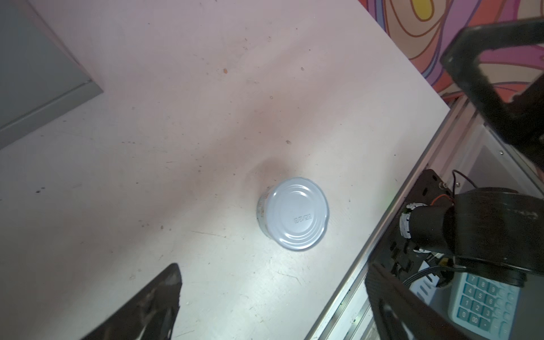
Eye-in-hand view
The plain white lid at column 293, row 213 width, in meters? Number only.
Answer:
0.072
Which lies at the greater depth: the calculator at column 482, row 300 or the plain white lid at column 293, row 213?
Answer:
calculator
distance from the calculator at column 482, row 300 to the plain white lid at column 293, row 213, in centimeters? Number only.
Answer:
34.3
